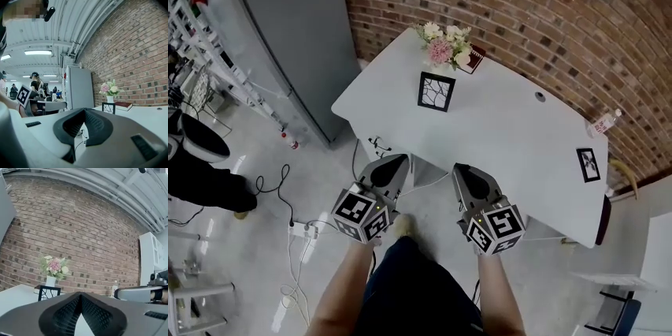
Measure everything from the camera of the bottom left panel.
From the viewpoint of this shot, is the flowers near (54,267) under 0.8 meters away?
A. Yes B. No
A.
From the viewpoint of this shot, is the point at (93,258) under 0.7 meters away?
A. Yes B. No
B.
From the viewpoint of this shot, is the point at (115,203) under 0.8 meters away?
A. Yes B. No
B.
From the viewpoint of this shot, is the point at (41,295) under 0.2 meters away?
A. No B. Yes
A.
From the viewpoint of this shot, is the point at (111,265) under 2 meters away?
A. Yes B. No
A.
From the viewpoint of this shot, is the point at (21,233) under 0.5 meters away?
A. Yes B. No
B.
